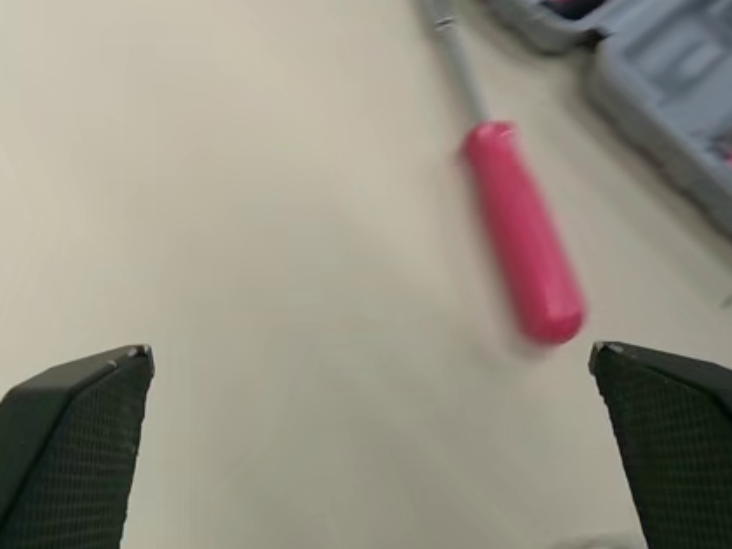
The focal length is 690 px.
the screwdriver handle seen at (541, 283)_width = 2.1 centimeters
